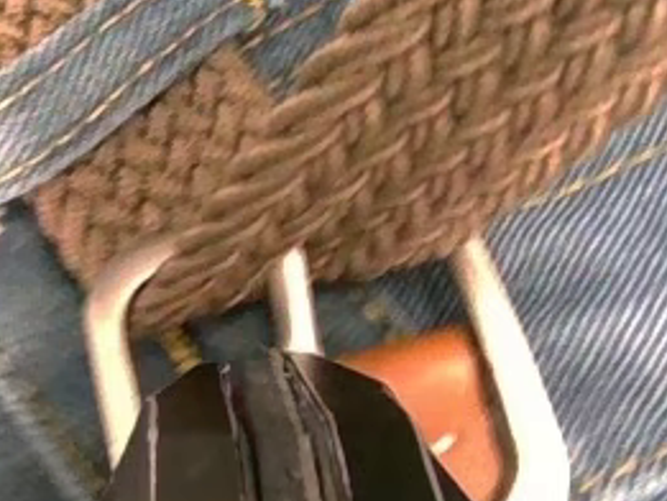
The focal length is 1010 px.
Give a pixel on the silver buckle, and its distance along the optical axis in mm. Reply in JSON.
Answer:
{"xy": [507, 397], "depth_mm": 92}

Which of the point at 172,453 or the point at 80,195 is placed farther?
the point at 80,195

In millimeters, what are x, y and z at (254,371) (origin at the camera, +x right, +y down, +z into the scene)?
(-6, 10, 79)

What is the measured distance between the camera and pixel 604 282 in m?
0.105

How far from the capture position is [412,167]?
8.5 centimetres

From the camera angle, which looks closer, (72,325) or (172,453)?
(172,453)

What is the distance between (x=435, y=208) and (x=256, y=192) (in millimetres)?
16

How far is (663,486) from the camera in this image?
0.097 m

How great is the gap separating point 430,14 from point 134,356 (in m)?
0.042

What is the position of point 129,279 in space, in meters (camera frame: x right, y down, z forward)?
(-0.019, 0.003, 0.093)

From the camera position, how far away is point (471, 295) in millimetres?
97

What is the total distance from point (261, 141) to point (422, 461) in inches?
1.15

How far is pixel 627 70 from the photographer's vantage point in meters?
0.079

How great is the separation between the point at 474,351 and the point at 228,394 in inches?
1.12

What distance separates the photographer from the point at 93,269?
10.1 cm

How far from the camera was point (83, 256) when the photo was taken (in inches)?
4.00

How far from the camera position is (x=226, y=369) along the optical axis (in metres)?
0.079
